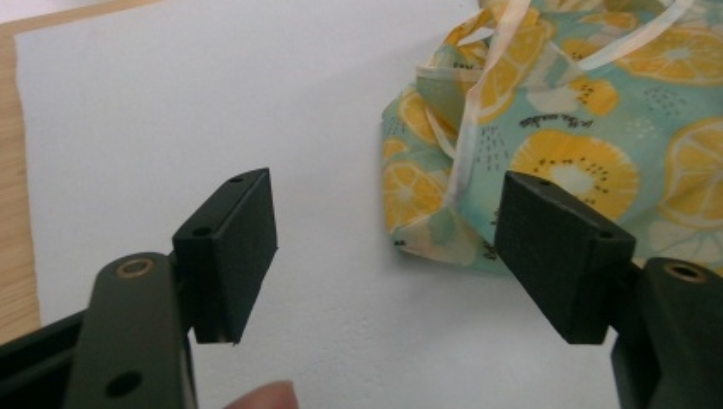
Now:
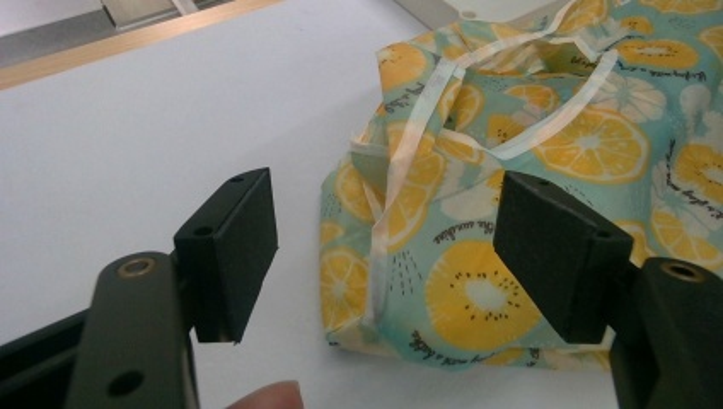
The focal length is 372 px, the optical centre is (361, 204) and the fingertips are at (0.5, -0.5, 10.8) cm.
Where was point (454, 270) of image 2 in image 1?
[538, 155]
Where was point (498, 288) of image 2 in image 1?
[585, 173]
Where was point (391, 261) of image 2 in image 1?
[480, 133]
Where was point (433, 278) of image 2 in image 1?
[519, 159]
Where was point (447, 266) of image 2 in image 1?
[532, 151]
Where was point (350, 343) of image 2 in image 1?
[417, 243]
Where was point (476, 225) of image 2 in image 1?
[560, 118]
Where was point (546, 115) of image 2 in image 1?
[628, 33]
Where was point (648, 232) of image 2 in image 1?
out of view
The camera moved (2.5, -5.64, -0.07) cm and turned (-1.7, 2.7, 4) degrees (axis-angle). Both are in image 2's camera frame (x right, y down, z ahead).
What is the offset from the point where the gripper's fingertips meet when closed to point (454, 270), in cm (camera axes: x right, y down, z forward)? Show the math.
Same point in image 1: (538, 155)
Lens distortion: small
With the camera's turn undone = (538, 155) rotated by (1.7, -2.7, -4) degrees = (514, 133)
Shift in y = 133 - 270 = -137 px
Pixels from centre = 133 - 204 = -71 px
Depth = (focal length * move down - pixels from centre * move ahead) / shift = (372 * (-5.64) - (-71) * (-0.07)) / (-137) = (-2098.08 - 4.97) / (-137) = -2103.05 / (-137) = 15.4 cm
Right of the camera = (x - centre x) * depth / focal length = (454 - 361) * 15.4 / 372 = 3.9 cm
Down from the camera = (y - centre y) * depth / focal length = (270 - 204) * 15.4 / 372 = 2.7 cm
Offset = (right, down, depth) - fingertips = (3.9, 2.7, 15.4) - (0.5, -0.5, 10.8) = (3.4, 3.2, 4.6) cm
Between the fingers? no
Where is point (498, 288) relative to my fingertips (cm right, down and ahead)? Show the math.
Same point in image 1: (585, 173)
Lens distortion: small
With the camera's turn undone = (585, 173) rotated by (1.7, -2.7, -4) degrees = (559, 148)
Shift in y = 148 - 288 = -140 px
Pixels from centre = 148 - 204 = -56 px
Depth = (focal length * move down - pixels from centre * move ahead) / shift = (372 * (-5.64) - (-56) * (-0.07)) / (-140) = (-2098.08 - 3.92) / (-140) = -2102 / (-140) = 15.0 cm
Right of the camera = (x - centre x) * depth / focal length = (498 - 361) * 15.0 / 372 = 5.5 cm
Down from the camera = (y - centre y) * depth / focal length = (288 - 204) * 15.0 / 372 = 3.4 cm
Offset = (right, down, depth) - fingertips = (5.5, 3.4, 15.0) - (0.5, -0.5, 10.8) = (5.0, 3.9, 4.2) cm
Between the fingers? no
